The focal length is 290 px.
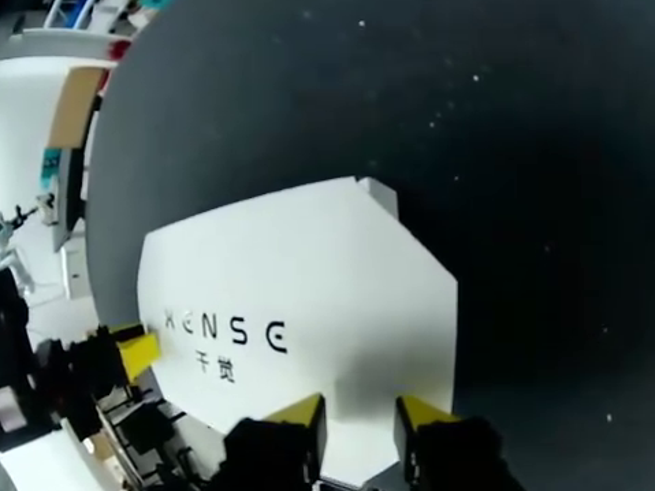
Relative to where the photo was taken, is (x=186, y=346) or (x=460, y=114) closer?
(x=460, y=114)

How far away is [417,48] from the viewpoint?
0.131m

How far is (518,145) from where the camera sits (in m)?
0.109

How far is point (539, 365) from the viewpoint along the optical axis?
104mm

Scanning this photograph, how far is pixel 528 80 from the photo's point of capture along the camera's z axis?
102 mm

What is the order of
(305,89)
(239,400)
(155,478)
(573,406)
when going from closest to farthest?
(573,406), (239,400), (305,89), (155,478)

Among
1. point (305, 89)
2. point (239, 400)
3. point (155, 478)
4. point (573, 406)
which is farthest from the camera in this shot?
point (155, 478)

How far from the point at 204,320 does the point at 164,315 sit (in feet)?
0.182

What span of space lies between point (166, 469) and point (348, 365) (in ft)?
9.900

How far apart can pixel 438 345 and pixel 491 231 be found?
6.2cm

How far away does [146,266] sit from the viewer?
0.204 meters

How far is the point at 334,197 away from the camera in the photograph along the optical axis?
0.116 m

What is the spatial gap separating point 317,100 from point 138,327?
0.748 feet

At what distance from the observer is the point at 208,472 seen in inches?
76.37

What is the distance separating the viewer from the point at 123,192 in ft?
1.120

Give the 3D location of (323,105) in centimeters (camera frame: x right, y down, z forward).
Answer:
(-0.4, -8.7, 16.3)

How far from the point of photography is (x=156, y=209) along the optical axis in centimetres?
27.6

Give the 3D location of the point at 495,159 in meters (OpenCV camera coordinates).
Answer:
(0.078, -0.044, 0.116)

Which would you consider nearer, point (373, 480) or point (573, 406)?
point (573, 406)

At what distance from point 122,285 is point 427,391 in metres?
0.448

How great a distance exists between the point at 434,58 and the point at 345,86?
5.5 centimetres

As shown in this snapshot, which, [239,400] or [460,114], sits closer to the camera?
[460,114]

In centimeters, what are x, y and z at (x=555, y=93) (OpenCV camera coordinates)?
(10.9, -8.3, 9.5)
